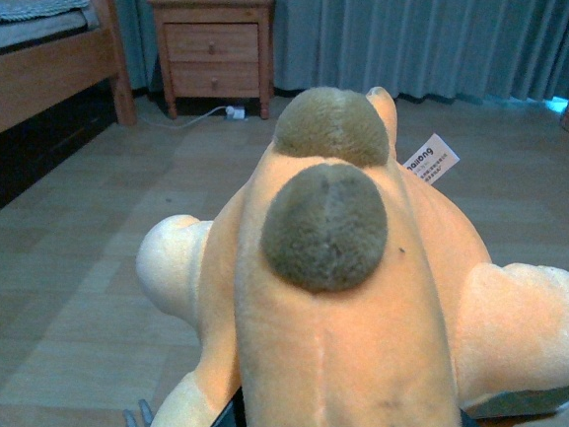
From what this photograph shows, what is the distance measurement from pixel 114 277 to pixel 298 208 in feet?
3.016

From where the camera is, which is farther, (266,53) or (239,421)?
(266,53)

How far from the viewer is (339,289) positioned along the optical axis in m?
0.067

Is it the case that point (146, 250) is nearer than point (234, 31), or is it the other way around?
point (146, 250)

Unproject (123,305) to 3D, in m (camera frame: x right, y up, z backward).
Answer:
(-0.337, -0.192, -0.824)

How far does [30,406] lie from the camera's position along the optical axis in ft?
2.088

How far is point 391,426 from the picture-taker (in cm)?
6.3

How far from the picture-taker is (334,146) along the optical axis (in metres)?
0.087

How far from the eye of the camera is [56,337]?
75.2 cm

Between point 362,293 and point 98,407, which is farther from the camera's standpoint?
point 98,407

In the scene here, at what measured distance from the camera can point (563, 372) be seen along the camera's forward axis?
12.2 centimetres

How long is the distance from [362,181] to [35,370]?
821 mm

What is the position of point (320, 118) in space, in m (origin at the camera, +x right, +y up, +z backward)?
(0.008, 0.021, -0.088)

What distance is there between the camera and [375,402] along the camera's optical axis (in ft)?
0.208

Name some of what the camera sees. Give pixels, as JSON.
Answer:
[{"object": "floor", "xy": [60, 264]}]

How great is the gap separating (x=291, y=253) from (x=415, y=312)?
0.026m

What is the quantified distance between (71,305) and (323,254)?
2.957 ft

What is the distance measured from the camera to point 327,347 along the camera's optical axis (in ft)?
0.216
